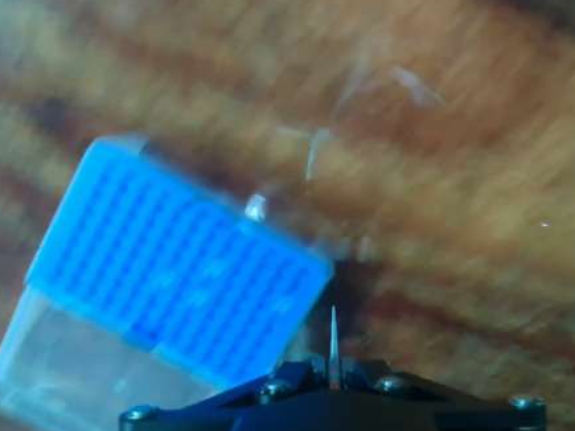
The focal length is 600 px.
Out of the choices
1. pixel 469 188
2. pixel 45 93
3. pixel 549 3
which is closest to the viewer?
pixel 549 3

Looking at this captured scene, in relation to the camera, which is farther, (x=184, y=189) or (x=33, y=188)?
(x=33, y=188)

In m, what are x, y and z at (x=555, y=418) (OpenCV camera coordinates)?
(0.145, 0.110, 0.315)

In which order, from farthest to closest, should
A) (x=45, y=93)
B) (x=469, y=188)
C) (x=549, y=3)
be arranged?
(x=45, y=93), (x=469, y=188), (x=549, y=3)

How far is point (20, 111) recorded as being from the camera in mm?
315

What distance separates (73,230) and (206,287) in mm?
67

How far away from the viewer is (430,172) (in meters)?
0.291

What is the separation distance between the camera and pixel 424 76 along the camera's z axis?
280 mm

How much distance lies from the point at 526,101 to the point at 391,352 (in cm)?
14.7

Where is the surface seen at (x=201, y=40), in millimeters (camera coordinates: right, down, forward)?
(-41, -84, 292)

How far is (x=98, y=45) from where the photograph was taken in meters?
0.300

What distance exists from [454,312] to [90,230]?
0.185 meters

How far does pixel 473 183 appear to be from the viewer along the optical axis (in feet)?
0.948

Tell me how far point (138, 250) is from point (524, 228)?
188mm

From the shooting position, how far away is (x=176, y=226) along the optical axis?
0.283 meters

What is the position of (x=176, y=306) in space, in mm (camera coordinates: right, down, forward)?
(-53, 43, 293)

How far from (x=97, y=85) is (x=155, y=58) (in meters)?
0.033

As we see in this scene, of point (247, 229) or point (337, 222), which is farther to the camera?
point (337, 222)

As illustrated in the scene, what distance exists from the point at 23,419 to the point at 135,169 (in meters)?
0.175

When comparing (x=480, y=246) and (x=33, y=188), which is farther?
(x=33, y=188)

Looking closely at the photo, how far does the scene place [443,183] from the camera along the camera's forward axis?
11.47 inches

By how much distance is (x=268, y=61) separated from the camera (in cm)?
28.9

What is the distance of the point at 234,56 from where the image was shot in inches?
11.47
